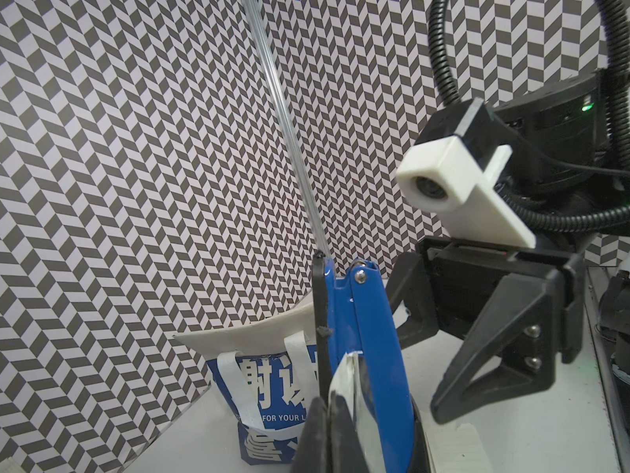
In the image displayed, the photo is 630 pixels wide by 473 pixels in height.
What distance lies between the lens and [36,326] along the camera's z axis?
0.437m

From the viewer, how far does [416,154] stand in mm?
143

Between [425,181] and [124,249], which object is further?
[124,249]

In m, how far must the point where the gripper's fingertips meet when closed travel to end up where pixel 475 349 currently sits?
0.088

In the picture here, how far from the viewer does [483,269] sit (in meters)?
0.158

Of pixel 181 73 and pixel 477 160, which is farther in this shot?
pixel 181 73

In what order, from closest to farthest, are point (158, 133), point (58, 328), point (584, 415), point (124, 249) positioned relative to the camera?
point (584, 415) → point (58, 328) → point (124, 249) → point (158, 133)

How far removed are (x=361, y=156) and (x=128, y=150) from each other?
57.2cm

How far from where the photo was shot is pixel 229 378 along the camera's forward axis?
13.24 inches

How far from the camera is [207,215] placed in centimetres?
67.6

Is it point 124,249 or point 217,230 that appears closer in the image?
point 124,249

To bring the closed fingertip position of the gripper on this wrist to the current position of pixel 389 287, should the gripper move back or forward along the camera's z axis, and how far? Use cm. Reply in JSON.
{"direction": "forward", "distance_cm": 9.5}

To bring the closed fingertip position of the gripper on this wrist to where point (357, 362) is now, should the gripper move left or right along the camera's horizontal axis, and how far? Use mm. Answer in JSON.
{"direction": "right", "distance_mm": 19}

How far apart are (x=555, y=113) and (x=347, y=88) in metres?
0.646

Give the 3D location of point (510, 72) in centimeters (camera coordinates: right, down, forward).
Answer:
(39.2, -30.9, 55.4)

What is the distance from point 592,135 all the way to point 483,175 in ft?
0.321

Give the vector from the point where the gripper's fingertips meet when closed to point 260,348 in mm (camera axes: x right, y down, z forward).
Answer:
(-70, 81, 243)

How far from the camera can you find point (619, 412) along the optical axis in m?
0.322

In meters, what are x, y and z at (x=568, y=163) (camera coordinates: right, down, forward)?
(0.165, -0.045, 0.175)

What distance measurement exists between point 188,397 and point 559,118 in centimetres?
76.4

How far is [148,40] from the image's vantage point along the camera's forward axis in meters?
0.592

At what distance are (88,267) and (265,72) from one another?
693mm

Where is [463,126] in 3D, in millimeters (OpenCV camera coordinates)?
(71, -49, 130)

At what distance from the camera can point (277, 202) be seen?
86.3cm

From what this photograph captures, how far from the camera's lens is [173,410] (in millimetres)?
580

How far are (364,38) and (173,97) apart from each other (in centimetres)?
47.2

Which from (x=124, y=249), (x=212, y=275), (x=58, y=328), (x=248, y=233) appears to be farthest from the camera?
(x=248, y=233)
